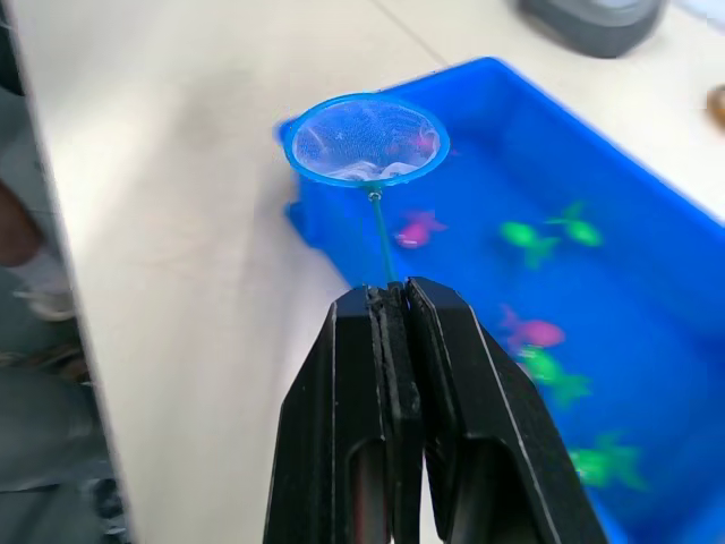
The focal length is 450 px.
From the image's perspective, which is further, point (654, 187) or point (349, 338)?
point (654, 187)

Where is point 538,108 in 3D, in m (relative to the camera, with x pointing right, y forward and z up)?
(0.132, 0.332, 0.119)

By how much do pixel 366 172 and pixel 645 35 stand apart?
1.730 ft

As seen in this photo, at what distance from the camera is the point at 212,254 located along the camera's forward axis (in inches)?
12.35

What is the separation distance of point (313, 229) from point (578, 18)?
1.416ft

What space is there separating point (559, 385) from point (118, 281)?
28.6cm

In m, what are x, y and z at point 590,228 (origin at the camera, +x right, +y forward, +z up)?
(0.169, 0.326, 0.028)

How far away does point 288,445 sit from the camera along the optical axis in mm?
61

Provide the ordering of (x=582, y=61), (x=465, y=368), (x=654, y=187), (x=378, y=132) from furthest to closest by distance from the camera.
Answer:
1. (x=582, y=61)
2. (x=654, y=187)
3. (x=378, y=132)
4. (x=465, y=368)

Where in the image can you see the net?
(365, 144)

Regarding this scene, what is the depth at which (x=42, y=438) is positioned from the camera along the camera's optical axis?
372 mm

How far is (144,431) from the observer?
244mm

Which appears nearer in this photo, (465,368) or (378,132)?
(465,368)

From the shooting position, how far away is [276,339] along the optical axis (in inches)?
11.09

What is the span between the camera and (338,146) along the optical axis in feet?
0.657

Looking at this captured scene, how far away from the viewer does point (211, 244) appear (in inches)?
12.55

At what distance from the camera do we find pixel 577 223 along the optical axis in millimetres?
331

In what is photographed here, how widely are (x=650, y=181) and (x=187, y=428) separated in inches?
12.83
